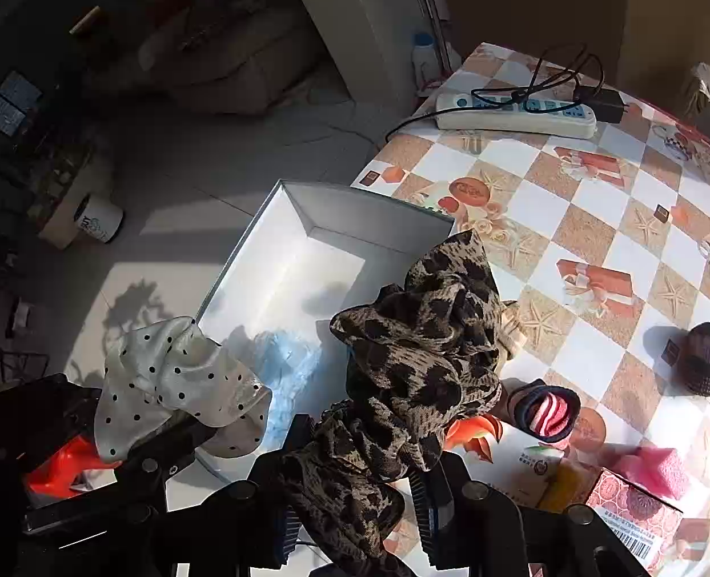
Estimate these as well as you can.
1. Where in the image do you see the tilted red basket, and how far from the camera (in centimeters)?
I can't find the tilted red basket in this picture.
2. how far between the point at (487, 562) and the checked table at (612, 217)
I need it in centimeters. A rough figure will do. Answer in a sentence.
Between the point at (487, 562) and the checked table at (612, 217), the distance is 42 cm.
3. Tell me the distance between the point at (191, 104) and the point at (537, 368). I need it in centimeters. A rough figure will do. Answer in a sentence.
The distance separating the point at (191, 104) and the point at (537, 368) is roughly 196 cm.
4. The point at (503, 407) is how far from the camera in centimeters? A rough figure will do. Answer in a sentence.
In camera coordinates, the point at (503, 407) has a depth of 30 cm.
